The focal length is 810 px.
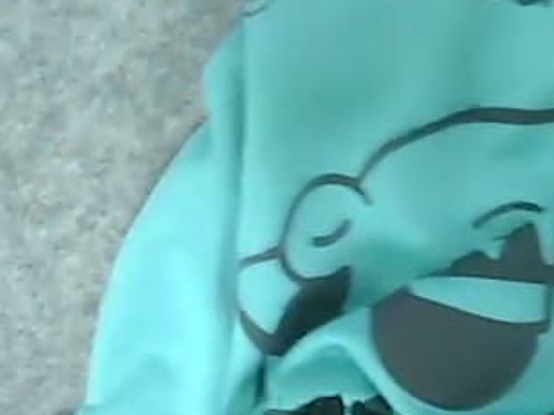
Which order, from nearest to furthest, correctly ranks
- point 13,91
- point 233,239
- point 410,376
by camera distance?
point 410,376 → point 233,239 → point 13,91

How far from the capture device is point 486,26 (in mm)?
186

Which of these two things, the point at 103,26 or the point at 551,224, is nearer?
the point at 551,224

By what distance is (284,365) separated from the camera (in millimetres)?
186

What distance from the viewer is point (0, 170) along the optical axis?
0.754 ft

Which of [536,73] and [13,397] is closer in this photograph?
[536,73]

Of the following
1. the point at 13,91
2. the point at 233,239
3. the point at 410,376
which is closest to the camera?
the point at 410,376

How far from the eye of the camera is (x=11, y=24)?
22.8cm

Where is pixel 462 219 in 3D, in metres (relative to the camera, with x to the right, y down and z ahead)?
(0.043, 0.002, 0.184)

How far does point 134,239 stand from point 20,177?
0.114ft

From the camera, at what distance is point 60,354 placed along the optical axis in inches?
8.93

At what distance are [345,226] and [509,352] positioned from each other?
1.93 inches

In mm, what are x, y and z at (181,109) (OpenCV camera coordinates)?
(-24, -25, 216)

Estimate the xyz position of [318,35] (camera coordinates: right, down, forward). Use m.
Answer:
(0.010, -0.041, 0.198)

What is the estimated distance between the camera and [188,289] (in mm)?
213

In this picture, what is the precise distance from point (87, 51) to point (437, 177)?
0.097 meters

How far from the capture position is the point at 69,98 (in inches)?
8.83

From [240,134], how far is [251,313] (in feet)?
0.147

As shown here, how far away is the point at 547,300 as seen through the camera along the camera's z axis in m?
0.172

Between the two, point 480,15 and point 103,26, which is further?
point 103,26

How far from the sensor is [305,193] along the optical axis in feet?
0.645
